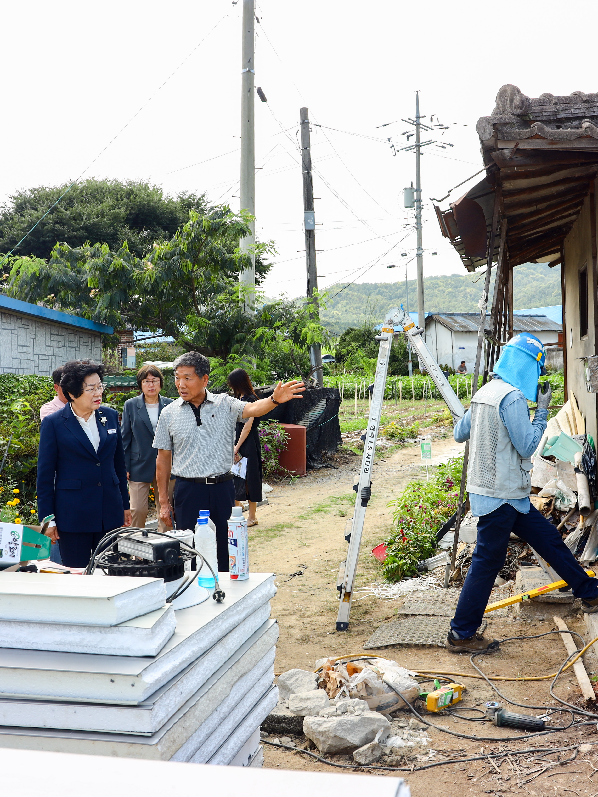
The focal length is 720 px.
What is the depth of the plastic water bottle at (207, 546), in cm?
318.6
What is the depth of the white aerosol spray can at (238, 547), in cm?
339.8
